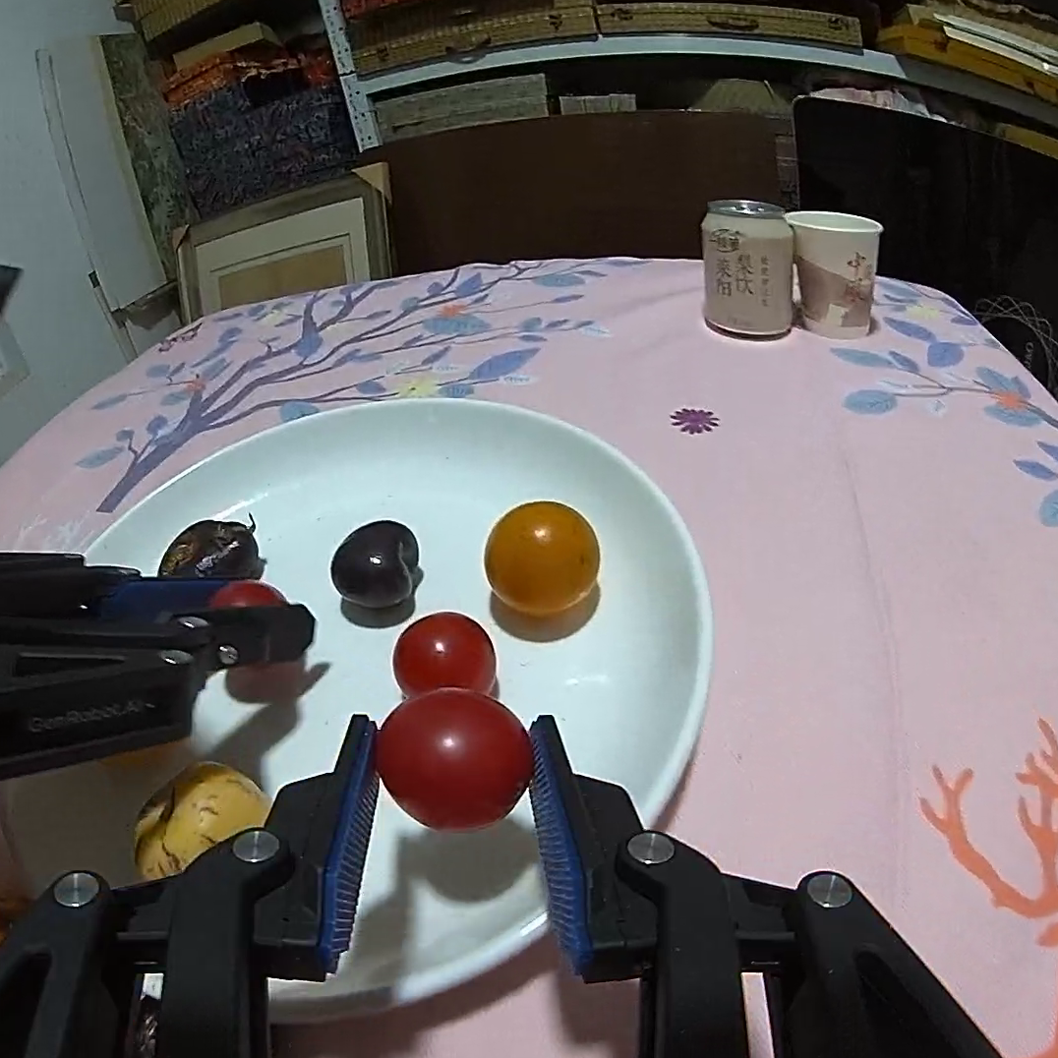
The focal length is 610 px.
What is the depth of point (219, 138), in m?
1.227
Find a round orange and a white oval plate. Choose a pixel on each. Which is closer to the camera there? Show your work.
Round orange: at (539, 560), depth ~ 18.6 cm
White oval plate: at (446, 907), depth ~ 13.7 cm
Depths: 13.7 < 18.6
Closer: white oval plate
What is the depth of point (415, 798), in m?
0.108
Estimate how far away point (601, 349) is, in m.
0.370
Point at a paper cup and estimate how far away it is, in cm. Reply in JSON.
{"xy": [834, 245], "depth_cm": 29.3}
